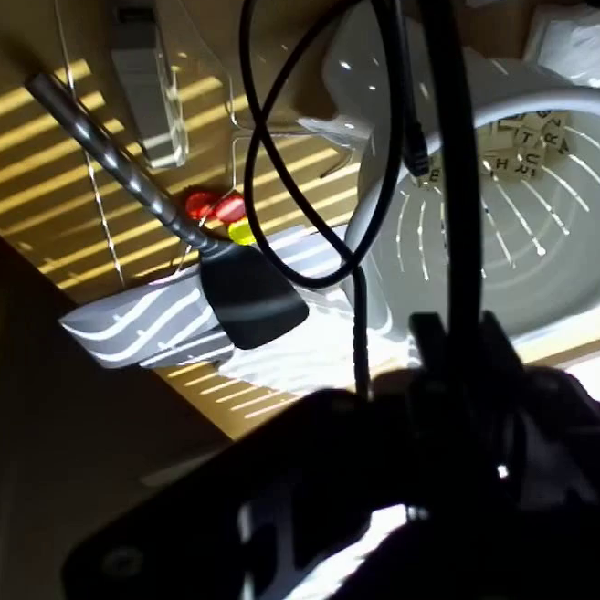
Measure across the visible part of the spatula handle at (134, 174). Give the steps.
Physical size ~ 22.2 cm
Endpoints: (30, 77), (216, 251)
Apparent size = sqrt((216 - 30)**2 + (251 - 77)**2) = 255 px
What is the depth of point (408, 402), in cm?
12.3
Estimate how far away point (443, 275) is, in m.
0.619
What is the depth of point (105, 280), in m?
0.676
